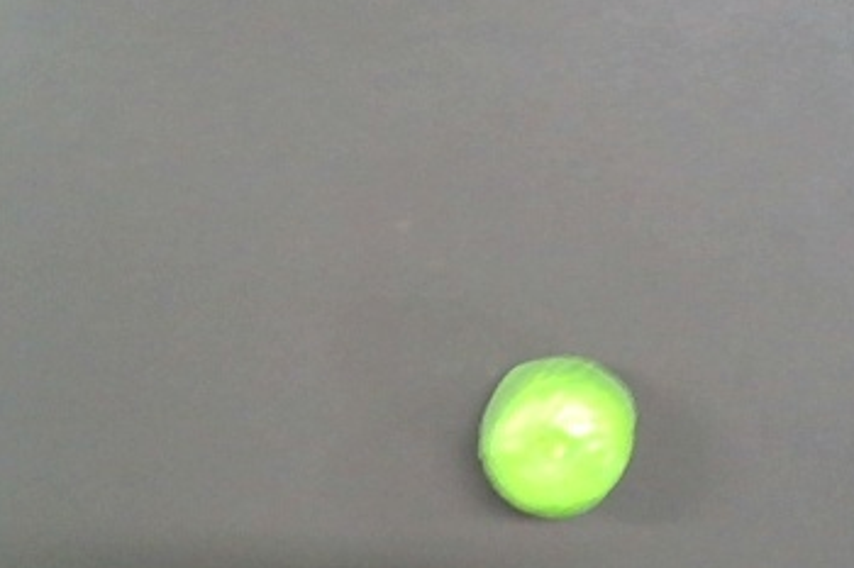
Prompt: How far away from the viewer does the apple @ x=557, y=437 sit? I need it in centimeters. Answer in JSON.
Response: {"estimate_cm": 40.9}

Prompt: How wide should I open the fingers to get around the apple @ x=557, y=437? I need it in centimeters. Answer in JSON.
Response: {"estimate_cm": 6.9}

